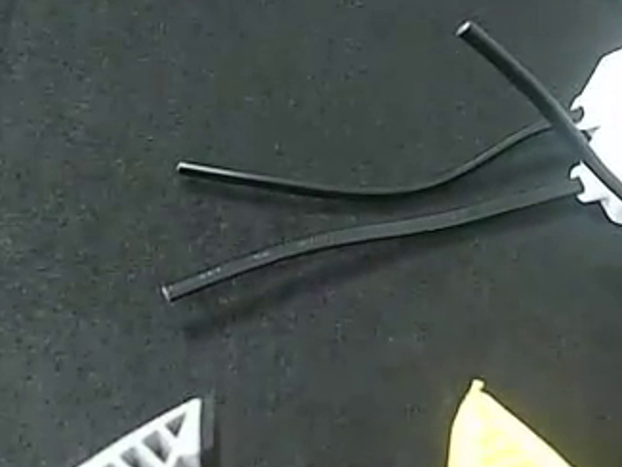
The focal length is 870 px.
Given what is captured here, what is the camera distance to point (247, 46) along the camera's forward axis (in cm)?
29.2

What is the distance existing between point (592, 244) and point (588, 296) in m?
0.018

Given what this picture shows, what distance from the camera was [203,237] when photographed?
25.2cm

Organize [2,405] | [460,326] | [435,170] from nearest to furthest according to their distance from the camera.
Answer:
[2,405] → [460,326] → [435,170]

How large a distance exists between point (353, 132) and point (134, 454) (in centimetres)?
18.2

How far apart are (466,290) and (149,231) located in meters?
0.094

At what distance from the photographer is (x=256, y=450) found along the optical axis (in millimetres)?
222

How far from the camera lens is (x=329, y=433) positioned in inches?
8.92

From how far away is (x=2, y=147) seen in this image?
0.852 feet

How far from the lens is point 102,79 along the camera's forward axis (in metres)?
0.278

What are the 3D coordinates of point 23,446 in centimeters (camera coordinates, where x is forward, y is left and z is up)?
(21.4, 7.3, -5.4)

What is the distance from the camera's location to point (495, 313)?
0.826 feet

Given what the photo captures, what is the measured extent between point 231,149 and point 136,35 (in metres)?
0.056

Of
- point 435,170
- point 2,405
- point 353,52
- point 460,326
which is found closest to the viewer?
point 2,405

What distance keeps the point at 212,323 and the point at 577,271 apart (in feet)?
0.358

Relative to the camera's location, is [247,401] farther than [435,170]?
No

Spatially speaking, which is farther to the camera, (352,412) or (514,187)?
(514,187)

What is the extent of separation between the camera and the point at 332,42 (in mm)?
298

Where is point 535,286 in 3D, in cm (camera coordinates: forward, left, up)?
(25.8, -6.5, -1.6)

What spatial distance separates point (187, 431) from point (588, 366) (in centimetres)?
16.3

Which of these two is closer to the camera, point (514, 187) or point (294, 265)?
point (294, 265)

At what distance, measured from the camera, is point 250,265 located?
0.248 m

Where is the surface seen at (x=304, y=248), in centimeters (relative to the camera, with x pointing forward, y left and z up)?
(25.4, 0.2, -0.4)
